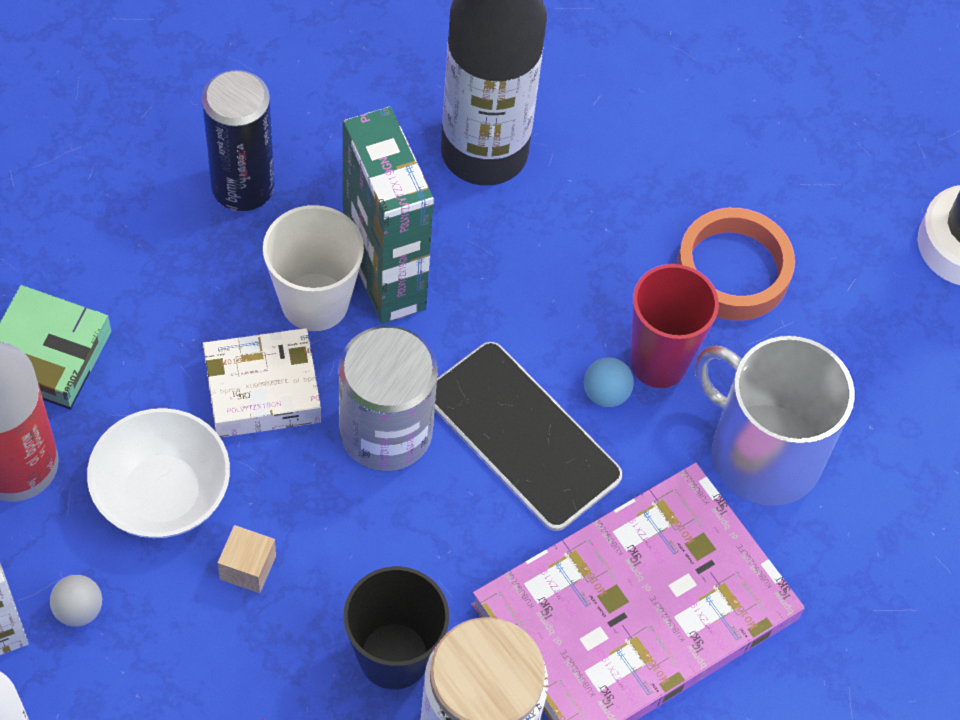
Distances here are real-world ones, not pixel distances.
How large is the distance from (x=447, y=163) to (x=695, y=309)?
0.265 meters

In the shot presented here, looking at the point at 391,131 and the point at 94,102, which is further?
the point at 94,102

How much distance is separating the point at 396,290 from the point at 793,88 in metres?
0.427

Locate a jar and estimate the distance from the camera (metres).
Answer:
(485, 674), 1.418 metres

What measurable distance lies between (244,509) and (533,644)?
0.976ft

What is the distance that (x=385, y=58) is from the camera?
1825 mm

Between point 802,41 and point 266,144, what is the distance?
0.508 m

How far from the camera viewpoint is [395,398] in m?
1.544

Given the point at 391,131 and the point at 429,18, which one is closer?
the point at 391,131

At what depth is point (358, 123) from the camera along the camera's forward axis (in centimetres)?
158.6

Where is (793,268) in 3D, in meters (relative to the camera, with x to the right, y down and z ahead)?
(0.259, -0.076, 1.718)

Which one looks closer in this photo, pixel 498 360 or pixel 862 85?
pixel 498 360

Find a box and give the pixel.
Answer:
(55, 341)

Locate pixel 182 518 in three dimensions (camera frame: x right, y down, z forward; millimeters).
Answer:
(-229, 122, 1601)

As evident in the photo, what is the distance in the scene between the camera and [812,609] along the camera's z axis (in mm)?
1601

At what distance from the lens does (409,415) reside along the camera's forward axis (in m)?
1.555

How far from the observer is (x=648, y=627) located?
1561 millimetres

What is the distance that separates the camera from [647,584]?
5.174 ft

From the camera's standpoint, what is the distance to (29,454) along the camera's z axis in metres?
1.553
